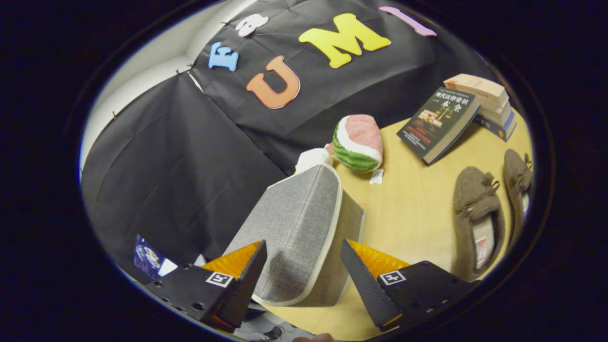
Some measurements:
> camera to the table at (408, 199) distance pls
(in centimetres)
approximately 26.6 centimeters
> camera to pixel (179, 200) distance pls
(in centimetres)
approximately 67.1 centimeters
> camera to pixel (187, 212) distance pls
(in centimetres)
approximately 69.0 centimeters
> camera to pixel (272, 140) distance pls
(in centimetres)
approximately 95.4 centimeters
